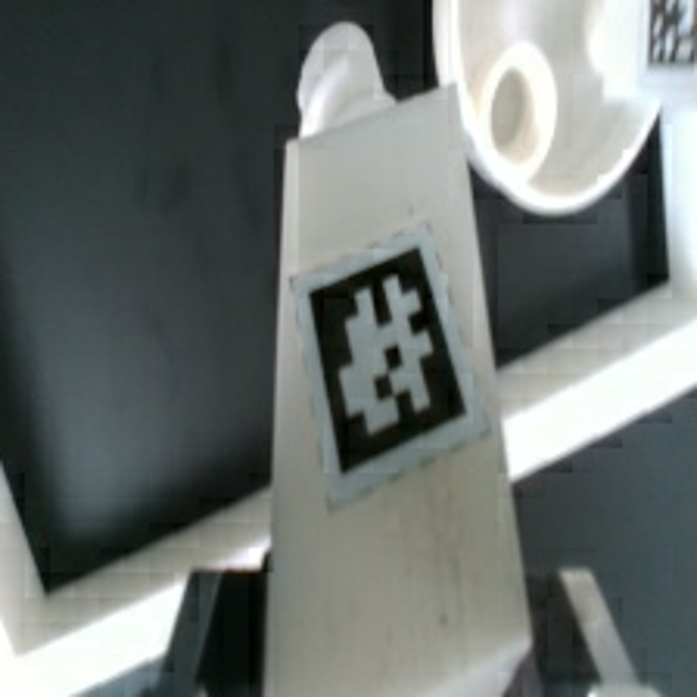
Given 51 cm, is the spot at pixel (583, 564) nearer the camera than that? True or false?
True
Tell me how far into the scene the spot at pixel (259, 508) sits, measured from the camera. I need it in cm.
Roughly 25.8 cm from the viewpoint.
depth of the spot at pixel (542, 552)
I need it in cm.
About 29.3 cm from the camera.
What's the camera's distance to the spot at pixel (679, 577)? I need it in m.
About 0.305 m.
